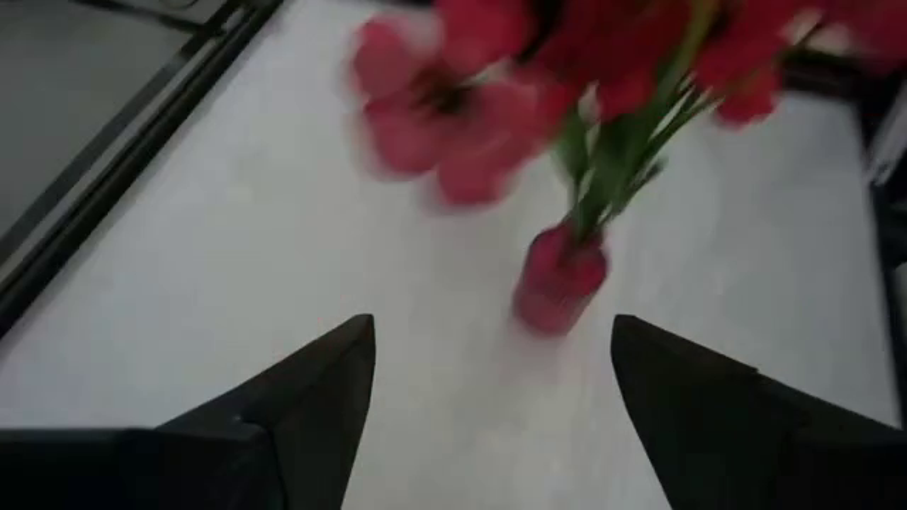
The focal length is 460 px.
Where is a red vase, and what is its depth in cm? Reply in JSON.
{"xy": [564, 268], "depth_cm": 31.4}
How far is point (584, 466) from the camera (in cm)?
34.7
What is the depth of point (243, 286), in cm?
40.9
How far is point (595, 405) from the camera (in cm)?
36.8
